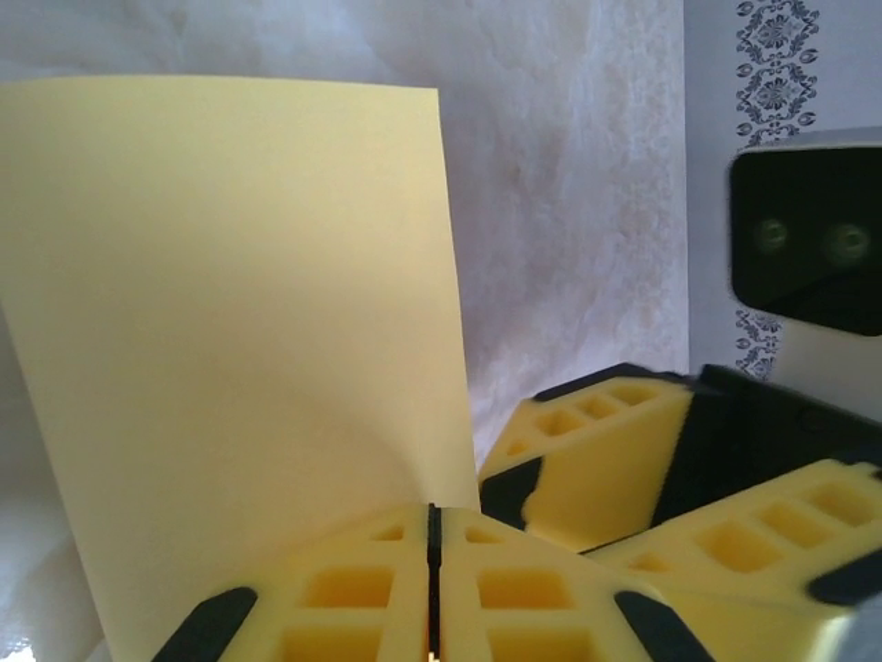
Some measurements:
### How far ahead, along the approach direction, is the yellow paper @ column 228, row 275 from the gripper fingers?
0.7 centimetres

### Does the direction the gripper faces take it within 3 centimetres of the yellow paper?
A. Yes B. No
B.

